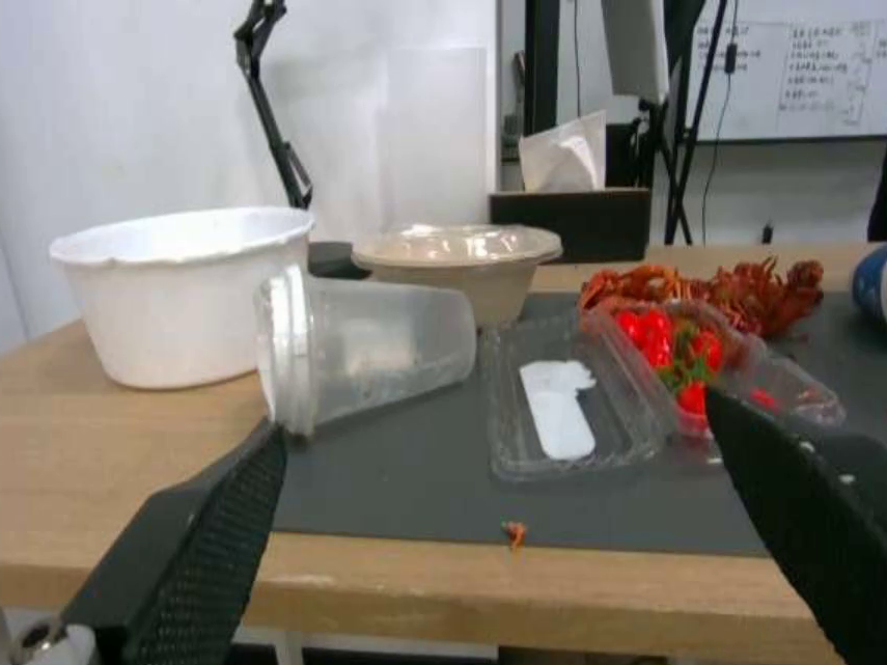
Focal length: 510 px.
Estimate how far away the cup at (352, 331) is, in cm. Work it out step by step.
Physical size ~ 15.7 cm
Edge pixels: (259, 365), (460, 292)
Apparent size = sqrt((460 - 259)**2 + (365 - 292)**2) = 214 px
Distance from the camera = focal length * physical size / apparent size = 510 * 15.7 / 214 = 37.4 cm
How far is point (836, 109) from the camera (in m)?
2.32
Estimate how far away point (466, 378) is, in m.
0.42
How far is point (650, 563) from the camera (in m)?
0.25
